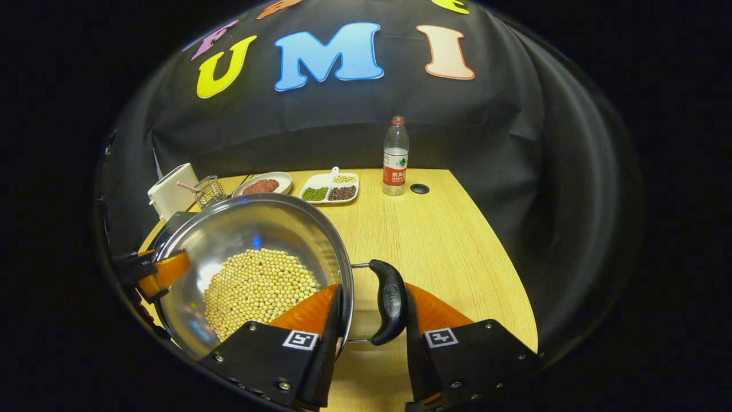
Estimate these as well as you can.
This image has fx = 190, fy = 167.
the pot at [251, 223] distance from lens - 22.0 cm.
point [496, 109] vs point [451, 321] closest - Point [451, 321].
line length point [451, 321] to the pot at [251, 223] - 25.8 cm.
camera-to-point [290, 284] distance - 18.2 cm.
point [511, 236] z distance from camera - 59.9 cm.
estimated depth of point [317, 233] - 17.9 cm.
